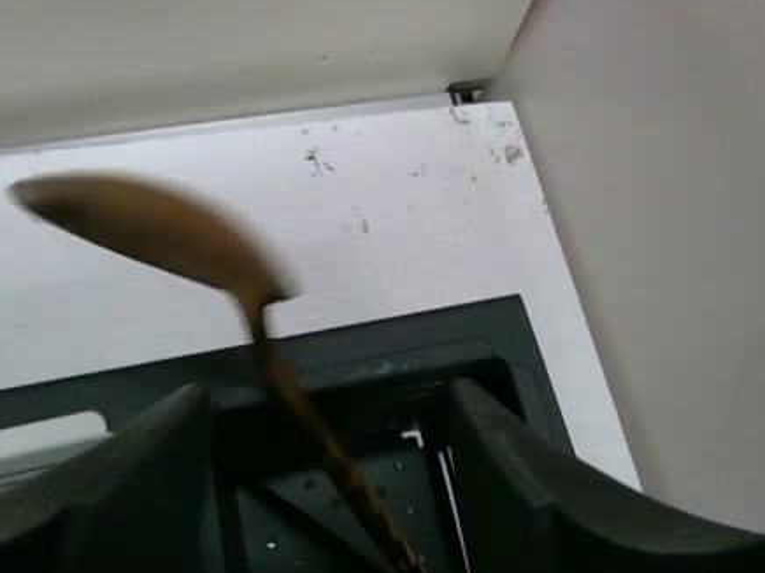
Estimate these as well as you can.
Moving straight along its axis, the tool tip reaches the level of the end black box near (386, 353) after 0.8 inches.
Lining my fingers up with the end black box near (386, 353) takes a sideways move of 0.5 inches to the right.
